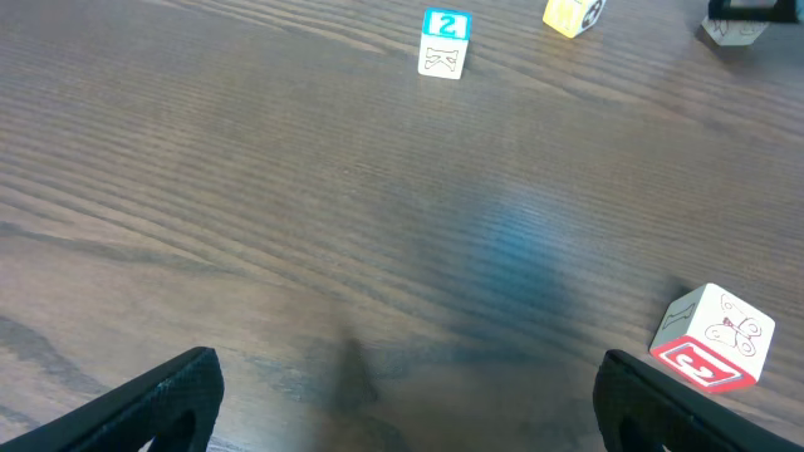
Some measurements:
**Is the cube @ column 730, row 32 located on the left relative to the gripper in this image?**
No

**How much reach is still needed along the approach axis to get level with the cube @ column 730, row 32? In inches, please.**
11 in

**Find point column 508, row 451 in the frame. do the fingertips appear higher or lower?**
Higher

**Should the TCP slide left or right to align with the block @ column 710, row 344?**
Right

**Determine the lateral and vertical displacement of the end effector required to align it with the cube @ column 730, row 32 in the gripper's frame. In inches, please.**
Right: 10 in / up: 3 in

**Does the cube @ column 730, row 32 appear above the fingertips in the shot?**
Yes

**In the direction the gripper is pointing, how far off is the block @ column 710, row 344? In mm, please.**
55 mm

